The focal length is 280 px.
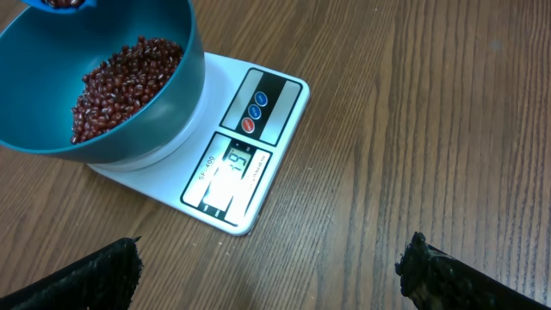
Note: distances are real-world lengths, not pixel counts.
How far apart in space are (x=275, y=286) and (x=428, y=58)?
248 millimetres

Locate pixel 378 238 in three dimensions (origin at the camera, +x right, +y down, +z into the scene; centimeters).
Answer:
(7.7, 6.3, 21.2)

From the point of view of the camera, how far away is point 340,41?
29.1 centimetres

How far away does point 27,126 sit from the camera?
21.4cm

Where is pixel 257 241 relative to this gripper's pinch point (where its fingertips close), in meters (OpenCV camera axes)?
(-0.014, 0.036, 0.131)

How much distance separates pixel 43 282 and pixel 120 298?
28mm

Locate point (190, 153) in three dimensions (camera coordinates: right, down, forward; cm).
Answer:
(-7.5, -0.2, 24.5)

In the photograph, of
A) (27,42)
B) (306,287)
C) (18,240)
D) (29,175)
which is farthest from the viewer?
(29,175)

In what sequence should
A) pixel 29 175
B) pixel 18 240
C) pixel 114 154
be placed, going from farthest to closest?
pixel 29 175, pixel 18 240, pixel 114 154

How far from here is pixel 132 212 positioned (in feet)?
0.837

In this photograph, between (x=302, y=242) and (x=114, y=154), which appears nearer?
(x=114, y=154)

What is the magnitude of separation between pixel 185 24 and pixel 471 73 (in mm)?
259

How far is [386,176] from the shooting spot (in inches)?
9.03

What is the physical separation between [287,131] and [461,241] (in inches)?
6.17

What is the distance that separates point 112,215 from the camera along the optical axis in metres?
0.257

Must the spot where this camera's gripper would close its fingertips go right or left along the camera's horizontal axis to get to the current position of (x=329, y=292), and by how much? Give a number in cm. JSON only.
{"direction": "right", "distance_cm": 3.9}

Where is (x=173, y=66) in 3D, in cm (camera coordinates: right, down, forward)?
(-9.1, -7.8, 24.5)

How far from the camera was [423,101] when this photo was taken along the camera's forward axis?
250mm

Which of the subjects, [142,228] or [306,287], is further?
[142,228]

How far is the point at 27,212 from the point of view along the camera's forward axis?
0.274 metres

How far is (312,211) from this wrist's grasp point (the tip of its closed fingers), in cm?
13.7

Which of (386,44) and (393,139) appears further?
(386,44)

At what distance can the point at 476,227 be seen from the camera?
204 mm

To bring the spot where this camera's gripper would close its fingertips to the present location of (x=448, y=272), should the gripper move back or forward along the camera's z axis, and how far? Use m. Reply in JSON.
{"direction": "back", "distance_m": 0.020}

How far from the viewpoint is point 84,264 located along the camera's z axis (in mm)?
72

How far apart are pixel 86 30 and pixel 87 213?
172mm

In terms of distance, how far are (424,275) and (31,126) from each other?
0.279 m
